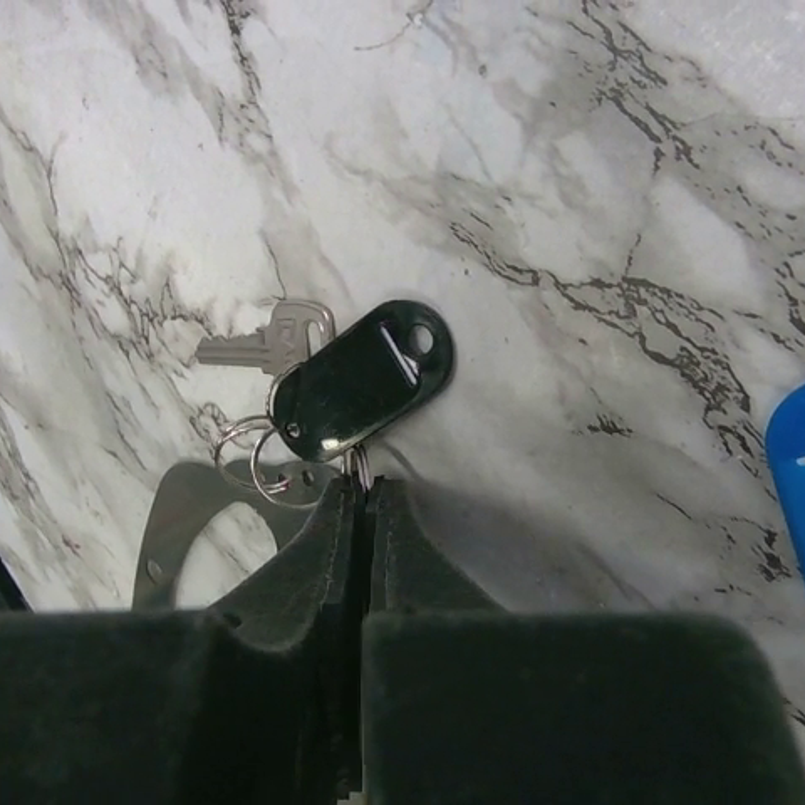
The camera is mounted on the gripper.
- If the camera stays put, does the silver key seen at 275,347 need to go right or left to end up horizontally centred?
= right
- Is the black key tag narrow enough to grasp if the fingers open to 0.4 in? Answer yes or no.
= no
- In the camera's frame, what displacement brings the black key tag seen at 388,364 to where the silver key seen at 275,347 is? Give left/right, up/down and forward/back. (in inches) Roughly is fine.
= 1 left / 0 up / 1 forward
